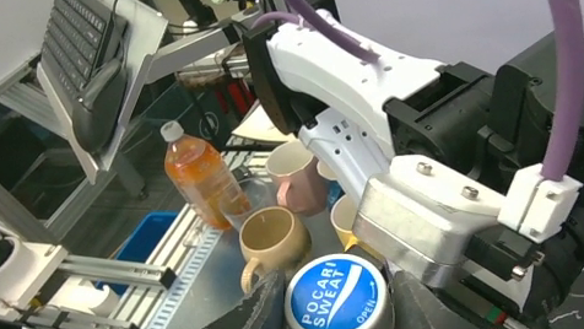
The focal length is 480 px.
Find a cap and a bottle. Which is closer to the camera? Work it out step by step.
Cap: pixel (338, 305), depth ~ 12.7 cm
Bottle: pixel (199, 172), depth ~ 76.5 cm
Compare the depths: 12.7 < 76.5
Closer: cap
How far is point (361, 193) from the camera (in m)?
0.489
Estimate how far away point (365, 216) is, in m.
0.168
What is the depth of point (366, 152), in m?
0.487
